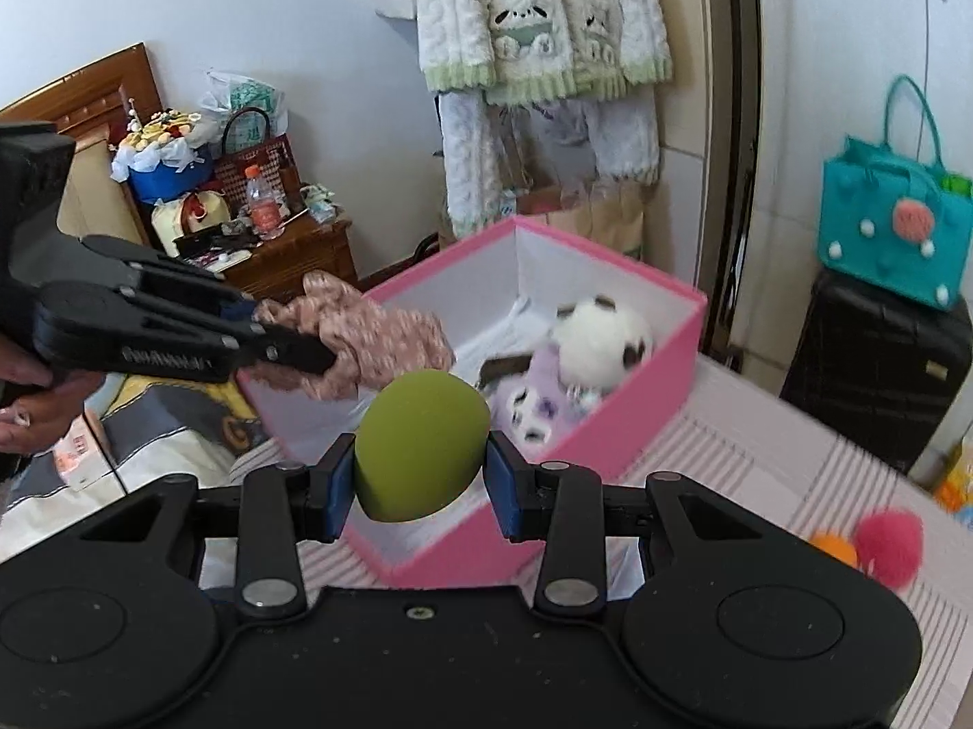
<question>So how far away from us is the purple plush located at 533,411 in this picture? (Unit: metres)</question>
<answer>0.358 m</answer>
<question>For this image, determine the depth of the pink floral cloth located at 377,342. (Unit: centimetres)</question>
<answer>25.2 cm</answer>
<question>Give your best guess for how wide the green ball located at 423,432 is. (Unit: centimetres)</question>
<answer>3.5 cm</answer>
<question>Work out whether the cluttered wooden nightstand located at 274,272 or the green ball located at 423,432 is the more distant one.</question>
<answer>the cluttered wooden nightstand</answer>
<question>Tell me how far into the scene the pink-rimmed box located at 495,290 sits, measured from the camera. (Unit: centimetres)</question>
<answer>49.4 cm</answer>
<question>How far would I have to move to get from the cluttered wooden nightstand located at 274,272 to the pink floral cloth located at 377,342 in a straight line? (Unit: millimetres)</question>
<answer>951 mm</answer>
